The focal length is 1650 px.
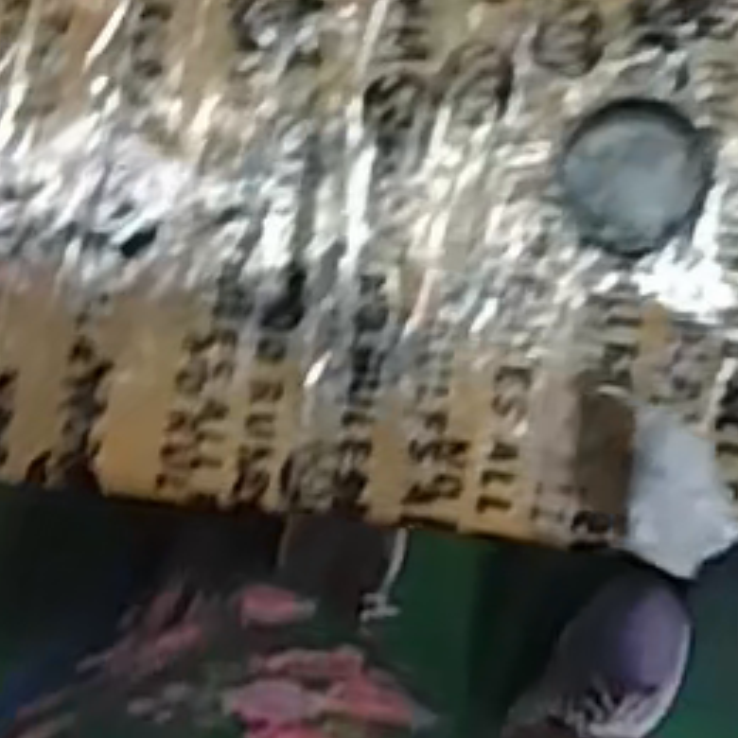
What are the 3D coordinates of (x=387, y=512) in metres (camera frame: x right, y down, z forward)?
(0.007, 0.058, 0.680)

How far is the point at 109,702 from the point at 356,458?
0.139m

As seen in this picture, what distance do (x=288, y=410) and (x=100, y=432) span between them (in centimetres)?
8.0

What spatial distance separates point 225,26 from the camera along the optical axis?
685mm

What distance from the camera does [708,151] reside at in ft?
2.190

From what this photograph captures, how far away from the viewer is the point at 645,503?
437mm

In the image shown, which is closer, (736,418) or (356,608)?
(736,418)

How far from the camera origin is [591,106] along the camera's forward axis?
65.4 cm

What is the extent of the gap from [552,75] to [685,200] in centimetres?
7.3

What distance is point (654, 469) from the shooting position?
43.6 centimetres

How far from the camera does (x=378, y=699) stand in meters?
0.655

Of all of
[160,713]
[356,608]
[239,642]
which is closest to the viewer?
[160,713]

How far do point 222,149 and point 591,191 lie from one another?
0.500ft

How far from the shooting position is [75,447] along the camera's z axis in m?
0.690

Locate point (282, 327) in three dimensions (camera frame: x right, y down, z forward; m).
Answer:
(-0.036, -0.017, 0.684)

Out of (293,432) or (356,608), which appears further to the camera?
(356,608)

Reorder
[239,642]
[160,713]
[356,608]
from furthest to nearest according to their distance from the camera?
[356,608] > [239,642] > [160,713]

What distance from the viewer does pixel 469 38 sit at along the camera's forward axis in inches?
26.47

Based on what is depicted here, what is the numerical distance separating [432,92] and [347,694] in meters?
0.244

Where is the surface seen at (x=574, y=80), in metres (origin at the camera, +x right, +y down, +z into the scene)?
(0.083, -0.117, 0.673)

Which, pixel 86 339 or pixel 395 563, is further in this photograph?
pixel 395 563

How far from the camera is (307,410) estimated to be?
2.241 feet

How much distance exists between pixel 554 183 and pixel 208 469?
0.601 feet
